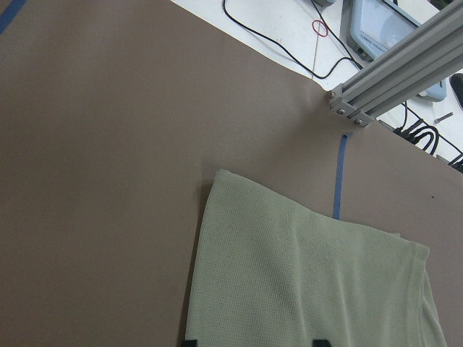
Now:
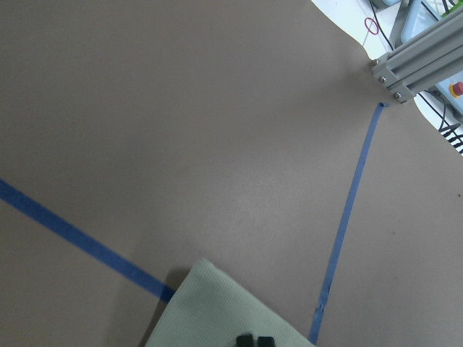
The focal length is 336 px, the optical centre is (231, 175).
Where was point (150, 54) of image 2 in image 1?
[112, 180]
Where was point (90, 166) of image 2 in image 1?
[85, 325]
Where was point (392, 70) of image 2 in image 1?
[348, 102]
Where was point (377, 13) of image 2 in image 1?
[323, 11]
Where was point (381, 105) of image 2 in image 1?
[345, 136]
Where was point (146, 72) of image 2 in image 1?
[113, 202]
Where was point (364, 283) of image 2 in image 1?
[363, 327]
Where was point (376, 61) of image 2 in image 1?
[332, 94]
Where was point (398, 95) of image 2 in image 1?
[359, 121]
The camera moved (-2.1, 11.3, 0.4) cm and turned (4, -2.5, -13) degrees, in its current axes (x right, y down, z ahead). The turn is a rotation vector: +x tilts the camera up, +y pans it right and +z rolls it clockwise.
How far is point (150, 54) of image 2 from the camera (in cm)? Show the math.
In image 1: (112, 180)
Lens distortion: small
With the camera's turn undone = (112, 180) rotated by (-4, 2.5, 13) degrees = (127, 178)
Parallax in y = 178 - 54 = 124 px
Pixels from centre = 178 - 175 = 3 px
Depth = (focal length * move down - pixels from centre * move ahead) / parallax = (336 * 11.3 - 3 * 0.4) / 124 = (3796.8 - 1.2) / 124 = 3795.6 / 124 = 30.6 cm
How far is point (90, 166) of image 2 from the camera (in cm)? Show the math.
In image 1: (85, 325)
Lens distortion: small
With the camera's turn undone = (85, 325) rotated by (-4, 2.5, 13) degrees = (65, 314)
Parallax in y = 314 - 166 = 148 px
Pixels from centre = 314 - 175 = 139 px
Depth = (focal length * move down - pixels from centre * move ahead) / parallax = (336 * 11.3 - 139 * 0.4) / 148 = (3796.8 - 55.6) / 148 = 3741.2 / 148 = 25.3 cm
